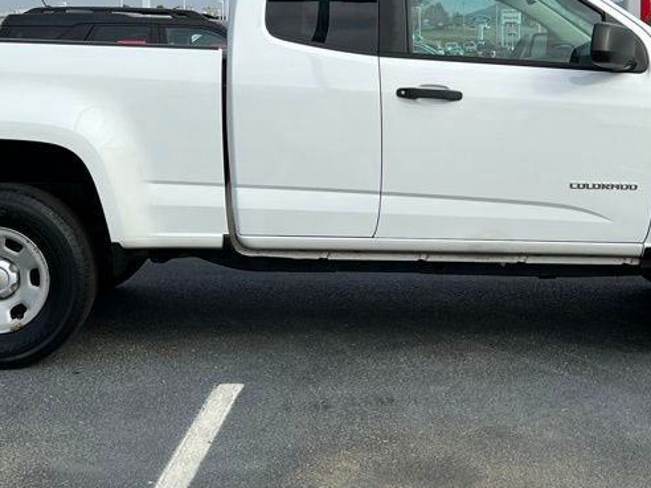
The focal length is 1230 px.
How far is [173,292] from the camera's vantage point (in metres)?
7.44

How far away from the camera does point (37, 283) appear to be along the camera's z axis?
5.78m

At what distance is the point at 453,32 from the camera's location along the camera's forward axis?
567 centimetres

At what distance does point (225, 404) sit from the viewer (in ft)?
17.3

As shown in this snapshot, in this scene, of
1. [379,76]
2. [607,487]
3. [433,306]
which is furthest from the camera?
[433,306]

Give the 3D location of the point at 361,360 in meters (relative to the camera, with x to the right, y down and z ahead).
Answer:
(0.17, 0.55, 5.93)

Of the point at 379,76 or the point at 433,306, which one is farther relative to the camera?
the point at 433,306

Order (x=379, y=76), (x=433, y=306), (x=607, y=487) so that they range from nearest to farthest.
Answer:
1. (x=607, y=487)
2. (x=379, y=76)
3. (x=433, y=306)

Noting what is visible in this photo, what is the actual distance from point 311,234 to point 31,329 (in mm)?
1366

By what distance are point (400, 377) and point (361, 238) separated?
25.8 inches

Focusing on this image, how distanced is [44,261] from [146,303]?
4.88 feet

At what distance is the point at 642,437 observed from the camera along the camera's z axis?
482 centimetres

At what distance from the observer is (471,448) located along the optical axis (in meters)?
4.70

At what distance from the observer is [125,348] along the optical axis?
6.17 meters

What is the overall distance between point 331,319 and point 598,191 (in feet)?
5.85

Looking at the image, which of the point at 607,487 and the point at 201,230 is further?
the point at 201,230

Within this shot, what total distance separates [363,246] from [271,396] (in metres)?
0.83

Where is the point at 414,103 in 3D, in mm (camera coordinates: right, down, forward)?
(406, -636, 5534)

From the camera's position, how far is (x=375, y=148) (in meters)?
5.58

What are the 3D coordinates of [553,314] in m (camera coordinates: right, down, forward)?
(1.27, 0.39, 6.85)

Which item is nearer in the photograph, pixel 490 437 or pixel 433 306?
pixel 490 437

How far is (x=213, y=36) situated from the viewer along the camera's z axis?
15.1 metres

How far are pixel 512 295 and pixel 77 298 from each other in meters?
2.74
